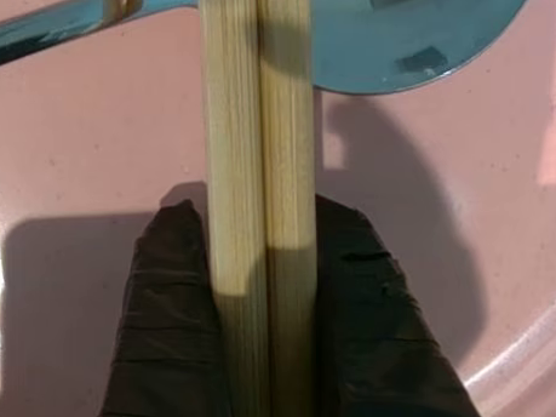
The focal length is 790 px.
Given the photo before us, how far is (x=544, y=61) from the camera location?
5.52 inches

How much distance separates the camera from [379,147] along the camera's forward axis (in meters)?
0.136

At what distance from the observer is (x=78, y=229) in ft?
0.420

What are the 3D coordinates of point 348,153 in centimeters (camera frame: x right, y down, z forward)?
(1.1, -0.9, 13.5)

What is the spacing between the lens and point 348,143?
0.443 feet

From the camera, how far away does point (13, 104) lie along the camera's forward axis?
0.406 ft

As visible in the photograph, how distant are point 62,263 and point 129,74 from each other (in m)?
0.033

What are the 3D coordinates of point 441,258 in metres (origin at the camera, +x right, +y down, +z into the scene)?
(0.027, 0.009, 0.140)

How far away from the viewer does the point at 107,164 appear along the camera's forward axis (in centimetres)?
12.8

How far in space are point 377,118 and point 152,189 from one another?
39 millimetres

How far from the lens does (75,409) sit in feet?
0.420

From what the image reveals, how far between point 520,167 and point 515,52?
19 millimetres

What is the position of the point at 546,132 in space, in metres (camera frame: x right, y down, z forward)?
(0.045, -0.012, 0.142)

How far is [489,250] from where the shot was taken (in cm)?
14.2

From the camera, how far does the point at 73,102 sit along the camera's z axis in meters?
0.125
